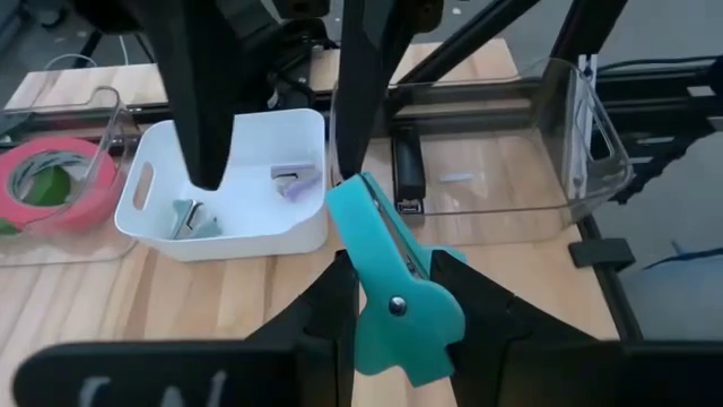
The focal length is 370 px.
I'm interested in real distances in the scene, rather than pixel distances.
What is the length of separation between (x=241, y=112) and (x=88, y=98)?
28.7 centimetres

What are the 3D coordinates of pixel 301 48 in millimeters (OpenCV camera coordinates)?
(-93, -232, 532)

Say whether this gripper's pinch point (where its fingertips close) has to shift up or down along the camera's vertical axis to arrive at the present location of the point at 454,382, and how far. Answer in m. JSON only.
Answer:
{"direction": "down", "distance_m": 0.022}

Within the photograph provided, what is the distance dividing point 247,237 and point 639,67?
55.1 cm

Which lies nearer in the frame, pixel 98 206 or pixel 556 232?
pixel 556 232

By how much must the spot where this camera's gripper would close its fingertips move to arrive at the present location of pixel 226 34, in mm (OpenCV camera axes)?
(-62, -84, 28)

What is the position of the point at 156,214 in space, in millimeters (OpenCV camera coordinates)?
(-218, 7, 381)

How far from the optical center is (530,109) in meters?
0.463

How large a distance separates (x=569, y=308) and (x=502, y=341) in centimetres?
34.6

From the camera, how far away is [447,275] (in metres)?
0.089

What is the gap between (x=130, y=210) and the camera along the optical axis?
350 millimetres

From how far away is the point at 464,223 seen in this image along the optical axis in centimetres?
34.4

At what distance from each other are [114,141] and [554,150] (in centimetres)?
54.4

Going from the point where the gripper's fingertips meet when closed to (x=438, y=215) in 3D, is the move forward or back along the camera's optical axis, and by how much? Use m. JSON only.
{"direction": "forward", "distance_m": 0.224}

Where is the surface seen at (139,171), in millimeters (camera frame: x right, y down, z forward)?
(-231, -37, 373)

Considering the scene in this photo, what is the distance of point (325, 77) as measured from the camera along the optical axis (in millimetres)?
528

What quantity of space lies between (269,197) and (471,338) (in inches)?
14.72

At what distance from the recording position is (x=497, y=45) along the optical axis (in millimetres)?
549

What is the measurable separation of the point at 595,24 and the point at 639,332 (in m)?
0.294

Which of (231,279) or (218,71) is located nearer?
(218,71)

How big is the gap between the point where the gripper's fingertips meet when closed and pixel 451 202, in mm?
321

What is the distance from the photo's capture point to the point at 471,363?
7.5 centimetres

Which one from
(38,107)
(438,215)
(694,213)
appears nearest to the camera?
(438,215)

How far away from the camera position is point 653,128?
46.6 centimetres

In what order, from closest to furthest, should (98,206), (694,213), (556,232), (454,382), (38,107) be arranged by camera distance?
1. (454,382)
2. (556,232)
3. (98,206)
4. (38,107)
5. (694,213)

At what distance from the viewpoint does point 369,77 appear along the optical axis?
0.102m

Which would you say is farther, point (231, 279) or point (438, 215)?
point (231, 279)
